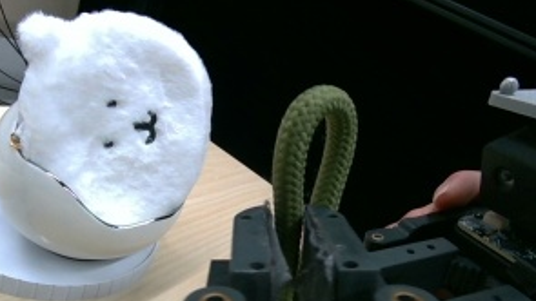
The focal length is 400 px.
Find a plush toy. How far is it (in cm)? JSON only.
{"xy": [113, 104], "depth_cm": 25.9}
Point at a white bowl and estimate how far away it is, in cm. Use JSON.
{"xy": [44, 209], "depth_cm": 23.5}
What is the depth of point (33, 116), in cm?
22.4
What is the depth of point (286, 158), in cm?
9.8
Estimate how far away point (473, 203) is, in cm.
17.8
